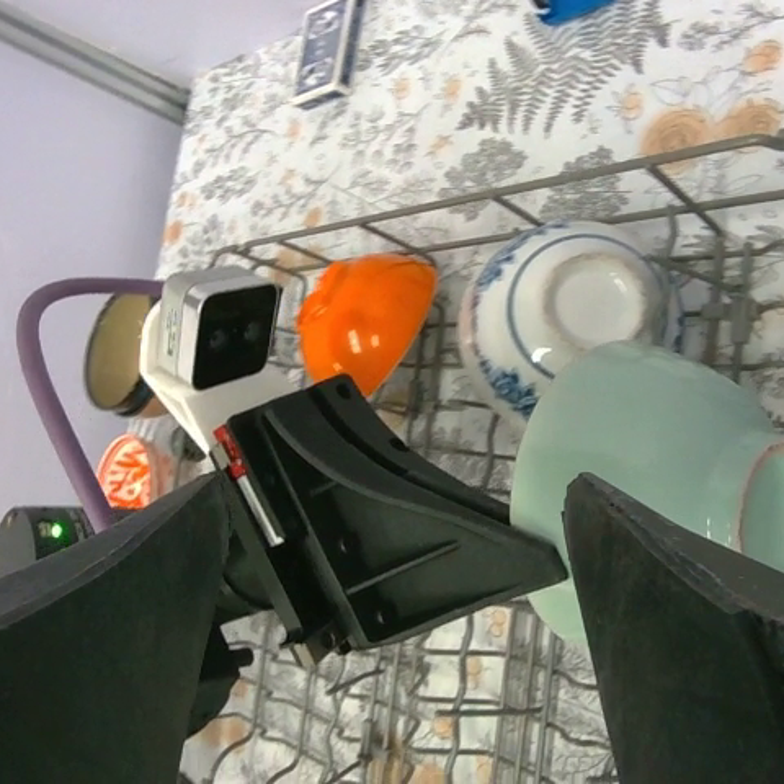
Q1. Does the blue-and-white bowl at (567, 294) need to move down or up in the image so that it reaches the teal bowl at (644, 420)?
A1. down

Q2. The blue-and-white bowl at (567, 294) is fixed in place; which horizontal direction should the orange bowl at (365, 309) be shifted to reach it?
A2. right

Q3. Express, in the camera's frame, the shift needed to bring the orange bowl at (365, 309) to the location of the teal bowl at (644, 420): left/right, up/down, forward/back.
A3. right 10.1 centimeters, then down 6.3 centimeters, then back 21.2 centimeters

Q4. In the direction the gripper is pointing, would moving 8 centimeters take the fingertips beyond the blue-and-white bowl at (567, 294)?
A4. nope

